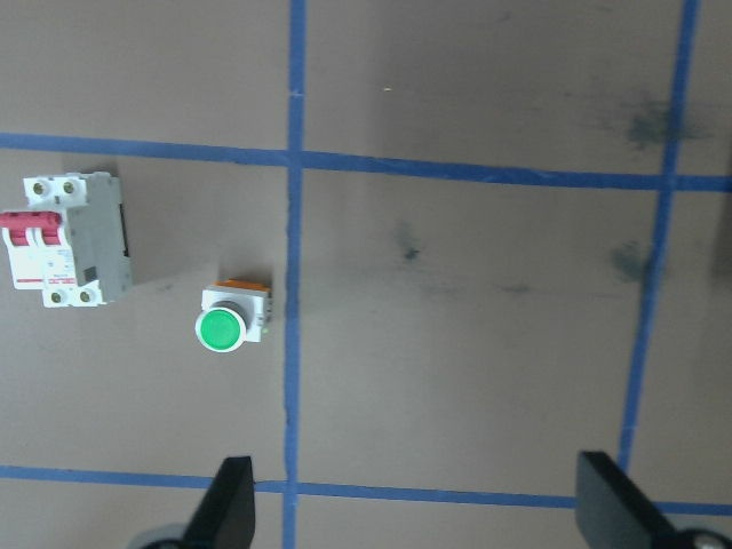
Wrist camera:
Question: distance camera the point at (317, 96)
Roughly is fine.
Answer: Close to 0.33 m.

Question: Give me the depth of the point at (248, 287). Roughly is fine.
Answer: Close to 0.35 m.

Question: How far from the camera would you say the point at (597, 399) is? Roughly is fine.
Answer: About 0.38 m from the camera.

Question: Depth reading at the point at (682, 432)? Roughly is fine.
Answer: Maybe 0.38 m.

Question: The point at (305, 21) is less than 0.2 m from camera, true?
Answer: no

